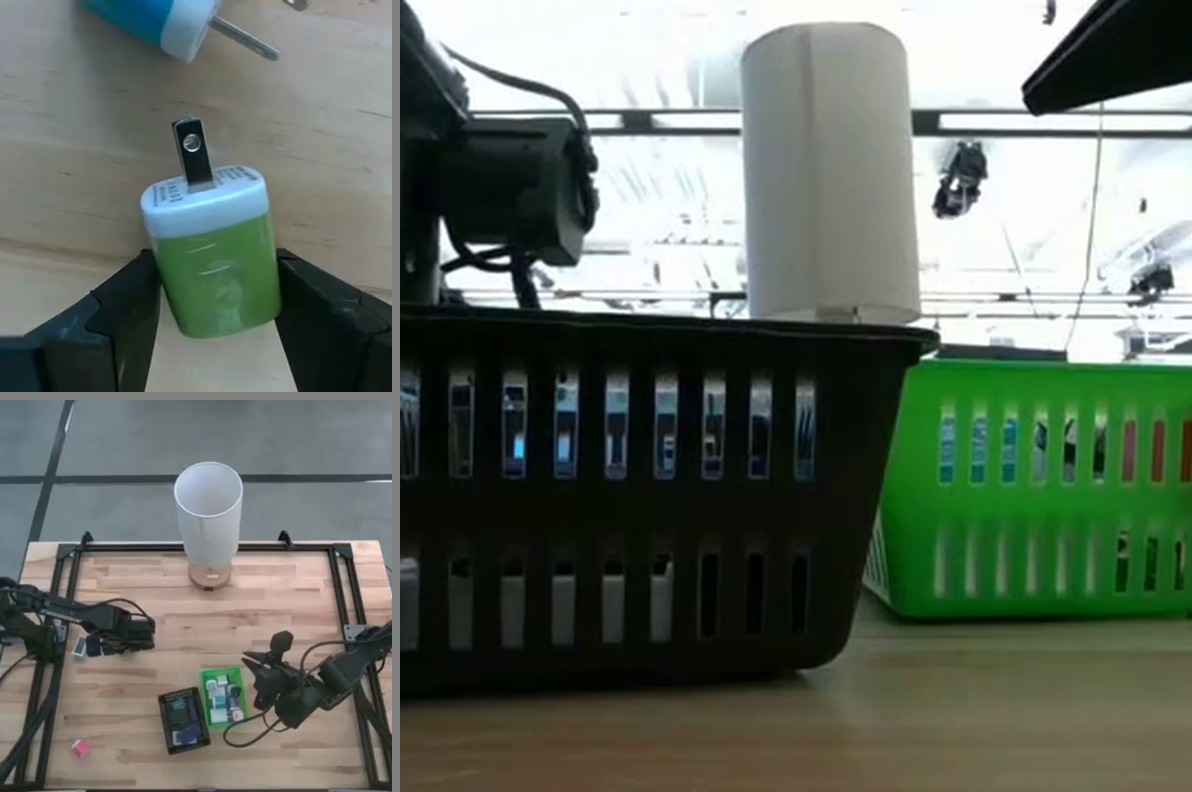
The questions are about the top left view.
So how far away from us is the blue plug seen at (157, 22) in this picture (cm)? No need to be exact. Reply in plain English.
That's 7 centimeters.

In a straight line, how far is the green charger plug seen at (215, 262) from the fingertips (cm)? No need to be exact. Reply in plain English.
The fingertips are 3 centimeters from the green charger plug seen at (215, 262).

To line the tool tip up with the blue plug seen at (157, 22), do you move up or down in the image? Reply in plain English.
Move up in the image.

